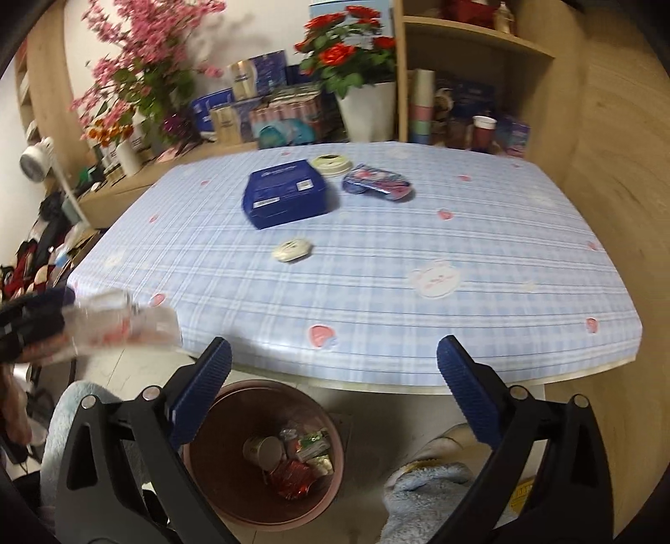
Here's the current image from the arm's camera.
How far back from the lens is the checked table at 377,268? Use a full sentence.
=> In this image, the depth of the checked table at 377,268 is roughly 321 mm.
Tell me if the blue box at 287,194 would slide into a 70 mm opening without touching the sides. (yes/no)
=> No.
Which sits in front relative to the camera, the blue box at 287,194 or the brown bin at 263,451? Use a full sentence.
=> Of the two, the blue box at 287,194 and the brown bin at 263,451, the one nearest the camera is the blue box.
